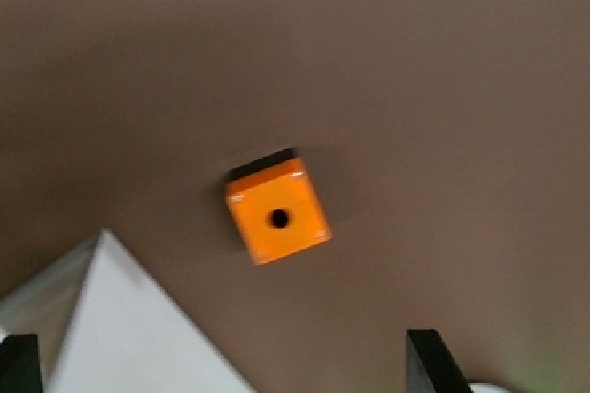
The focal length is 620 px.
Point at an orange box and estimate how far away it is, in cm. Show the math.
Location: (270, 194)
Edges: (236, 223), (314, 191)
Span in the image = sqrt((314 - 236)^2 + (223 - 191)^2) = 84 px
Physical span: about 7.7 cm
Distance from the camera = focal length * physical span / span in the image = 620 * 7.7 / 84 = 56.8 cm
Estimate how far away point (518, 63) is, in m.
0.609
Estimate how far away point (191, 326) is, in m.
0.669
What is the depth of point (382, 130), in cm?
62.3
